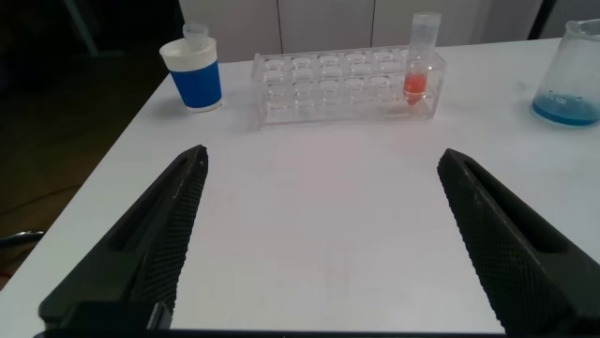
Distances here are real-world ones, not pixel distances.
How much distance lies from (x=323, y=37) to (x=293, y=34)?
0.133 m

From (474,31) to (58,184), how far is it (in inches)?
80.42

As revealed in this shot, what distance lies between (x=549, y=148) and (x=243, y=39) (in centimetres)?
114.5

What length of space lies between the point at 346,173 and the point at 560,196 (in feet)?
0.672

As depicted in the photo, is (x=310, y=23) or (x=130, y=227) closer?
(x=130, y=227)

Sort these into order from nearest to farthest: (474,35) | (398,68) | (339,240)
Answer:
(339,240), (398,68), (474,35)

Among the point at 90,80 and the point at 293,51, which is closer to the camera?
the point at 293,51

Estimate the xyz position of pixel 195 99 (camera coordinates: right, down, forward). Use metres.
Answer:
(-0.146, -0.100, 0.445)

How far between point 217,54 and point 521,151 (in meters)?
1.116

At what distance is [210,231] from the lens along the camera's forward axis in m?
0.290

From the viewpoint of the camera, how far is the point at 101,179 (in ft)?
1.182

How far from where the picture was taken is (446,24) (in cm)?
109.1

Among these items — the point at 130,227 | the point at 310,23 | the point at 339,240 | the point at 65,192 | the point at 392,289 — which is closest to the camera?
the point at 130,227

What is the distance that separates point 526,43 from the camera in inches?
22.03

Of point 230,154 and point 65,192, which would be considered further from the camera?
point 65,192

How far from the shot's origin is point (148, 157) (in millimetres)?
386

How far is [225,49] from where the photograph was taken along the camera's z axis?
1.208 metres

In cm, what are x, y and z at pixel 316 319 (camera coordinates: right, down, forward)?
(1.6, 11.1, 22.2)

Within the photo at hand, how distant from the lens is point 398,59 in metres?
0.389

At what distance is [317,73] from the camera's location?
0.376 m

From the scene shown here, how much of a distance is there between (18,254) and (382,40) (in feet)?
5.743

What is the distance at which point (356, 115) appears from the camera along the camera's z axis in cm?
41.0

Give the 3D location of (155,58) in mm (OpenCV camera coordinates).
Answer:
(-1303, -1019, 2814)
